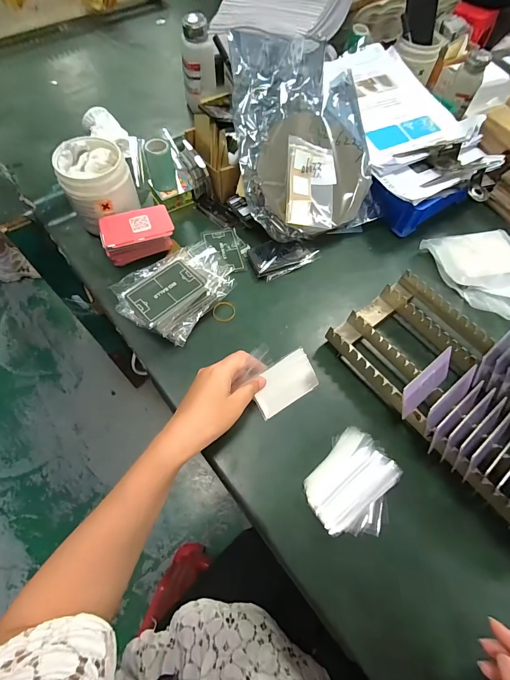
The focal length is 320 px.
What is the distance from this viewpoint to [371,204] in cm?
51.5

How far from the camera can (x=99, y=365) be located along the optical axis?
1.16m

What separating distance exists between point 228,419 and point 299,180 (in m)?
0.35

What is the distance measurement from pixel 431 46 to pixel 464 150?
29.0 centimetres

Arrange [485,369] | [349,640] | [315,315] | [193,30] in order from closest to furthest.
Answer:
[349,640]
[485,369]
[315,315]
[193,30]

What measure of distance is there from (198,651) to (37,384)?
1.07 m

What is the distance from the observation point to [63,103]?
64.5 centimetres

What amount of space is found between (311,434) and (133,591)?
0.88 metres

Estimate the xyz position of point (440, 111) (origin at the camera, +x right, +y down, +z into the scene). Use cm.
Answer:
(33.9, -41.8, 58.2)

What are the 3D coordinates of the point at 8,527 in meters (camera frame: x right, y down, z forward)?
(-0.733, 0.560, 0.943)

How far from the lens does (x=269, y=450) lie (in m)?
0.38

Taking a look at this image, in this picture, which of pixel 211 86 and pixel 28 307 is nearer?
pixel 211 86

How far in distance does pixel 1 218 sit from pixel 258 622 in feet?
2.22

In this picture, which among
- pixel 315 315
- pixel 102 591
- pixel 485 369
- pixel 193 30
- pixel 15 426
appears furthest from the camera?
pixel 15 426

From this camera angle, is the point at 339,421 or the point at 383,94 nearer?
the point at 339,421

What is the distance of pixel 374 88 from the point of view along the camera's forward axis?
23.31 inches

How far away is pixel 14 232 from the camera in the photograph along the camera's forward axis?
0.50 metres

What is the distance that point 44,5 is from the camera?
0.70 meters

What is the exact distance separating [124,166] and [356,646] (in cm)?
62.9

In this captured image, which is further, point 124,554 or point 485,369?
point 485,369

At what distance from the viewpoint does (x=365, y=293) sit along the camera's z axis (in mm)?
489

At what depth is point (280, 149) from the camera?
45.8cm

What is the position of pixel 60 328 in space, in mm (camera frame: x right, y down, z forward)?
(-759, -44, 1237)
